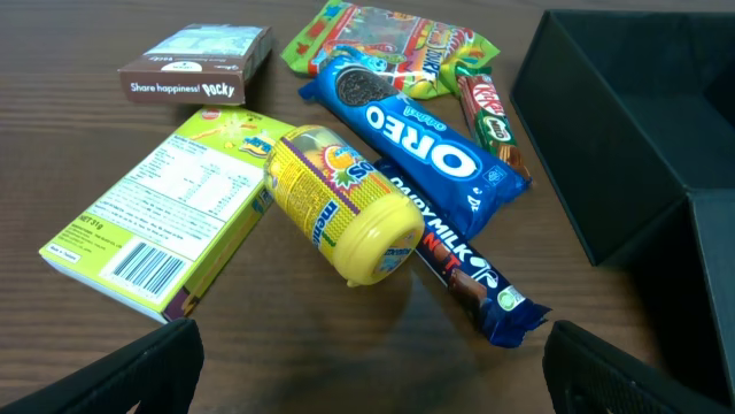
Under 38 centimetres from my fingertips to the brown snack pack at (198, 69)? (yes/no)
Yes

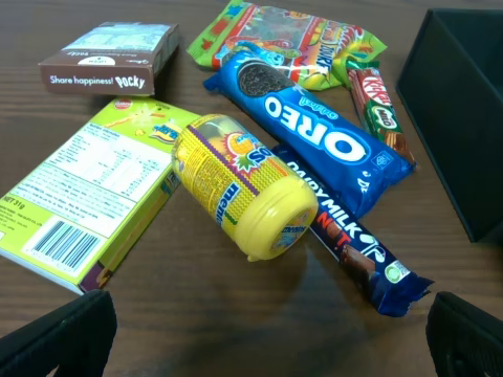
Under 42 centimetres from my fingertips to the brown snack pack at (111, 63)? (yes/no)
Yes

